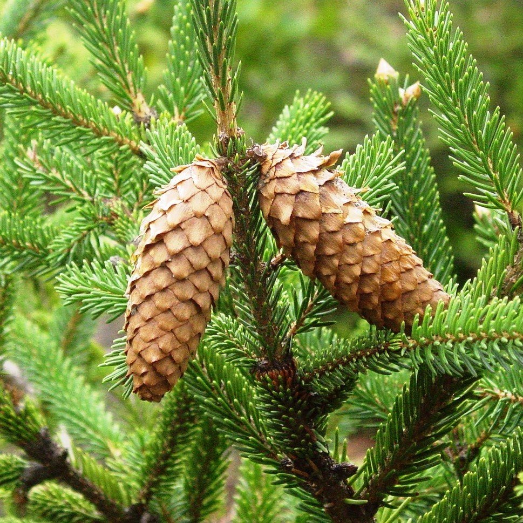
For the log: distance between the hanging pine cone at (177, 275) and the spruce branch at (414, 173)? Measure in m.
Answer:
0.121
is the spruce branch at (414, 173) further away than 0.7 meters from cam
Answer:
nope
Estimate depth: the hanging pine cone at (177, 275). Measure in m.
Answer:
0.249
Estimate the real-world distance between the surface at (428, 235) and the surface at (250, 162). Measure in m.
Answer:
0.095
Which is nearer to the camera, would you say: the surface at (428, 235) or the surface at (218, 274)?
Answer:
surface at (218, 274)
please estimate depth for the surface at (376, 290)
Measure in m.
Answer:
0.254
